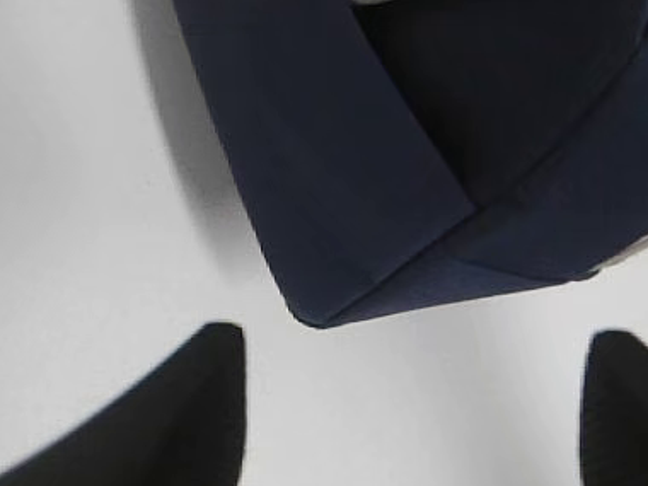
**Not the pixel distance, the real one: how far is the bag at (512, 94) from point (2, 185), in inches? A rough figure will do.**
approximately 9 in

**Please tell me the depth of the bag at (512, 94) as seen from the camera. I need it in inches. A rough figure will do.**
approximately 8 in

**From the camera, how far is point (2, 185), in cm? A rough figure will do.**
approximately 35 cm

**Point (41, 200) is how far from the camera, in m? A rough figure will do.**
approximately 0.36 m

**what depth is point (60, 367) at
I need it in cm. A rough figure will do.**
approximately 35 cm

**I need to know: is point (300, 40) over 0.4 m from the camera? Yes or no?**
no

